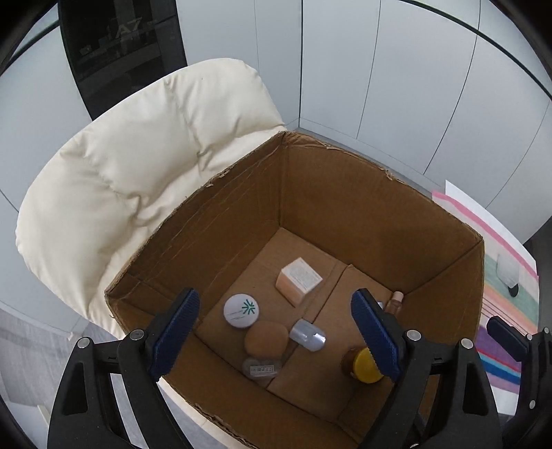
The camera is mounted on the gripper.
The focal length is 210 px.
<question>Hit the yellow-lidded jar located at (366, 364) sideways toward the nearest side edge of the frame. Which way is that, left or right?</question>
<answer>right</answer>
<question>Which horizontal direction in the image must a gripper holding the tan puff go to deliver it to the yellow-lidded jar located at (366, 364), left or right?</question>
<answer>right</answer>
